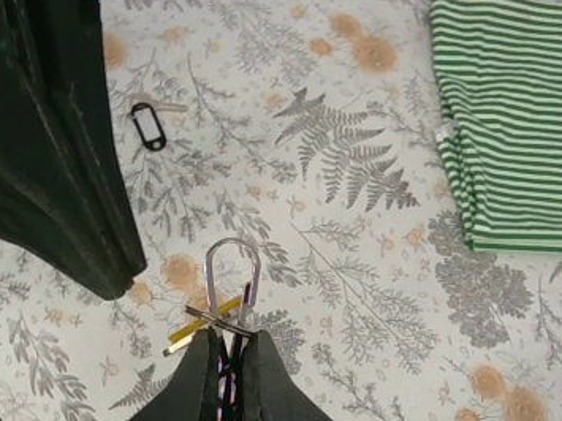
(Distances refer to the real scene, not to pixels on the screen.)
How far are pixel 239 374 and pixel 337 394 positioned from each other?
0.42 meters

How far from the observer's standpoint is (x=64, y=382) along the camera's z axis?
0.46 m

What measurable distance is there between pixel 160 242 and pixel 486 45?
0.39 meters

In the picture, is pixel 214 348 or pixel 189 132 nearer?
pixel 214 348

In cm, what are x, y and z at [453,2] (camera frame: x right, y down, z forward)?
(17.4, -21.1, 66.2)

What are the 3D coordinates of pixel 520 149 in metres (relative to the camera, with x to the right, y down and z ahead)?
(0.230, -0.058, 0.622)

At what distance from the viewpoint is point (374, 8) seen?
66.5 centimetres

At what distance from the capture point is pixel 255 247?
540 mm

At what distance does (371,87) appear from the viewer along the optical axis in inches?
24.71

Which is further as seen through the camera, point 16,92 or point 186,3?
point 186,3

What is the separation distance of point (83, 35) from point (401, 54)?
56.3cm

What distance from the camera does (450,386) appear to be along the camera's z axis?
532 millimetres

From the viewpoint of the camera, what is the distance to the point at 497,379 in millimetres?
544

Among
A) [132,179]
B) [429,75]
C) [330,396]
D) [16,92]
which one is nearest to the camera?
[16,92]

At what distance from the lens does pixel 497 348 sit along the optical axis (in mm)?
554

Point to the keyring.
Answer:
[233,266]

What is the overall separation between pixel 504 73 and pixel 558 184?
12.5cm

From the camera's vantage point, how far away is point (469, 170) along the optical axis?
0.59 metres

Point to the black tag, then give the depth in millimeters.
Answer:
(148, 125), 556 millimeters

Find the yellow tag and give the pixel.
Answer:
(201, 323)
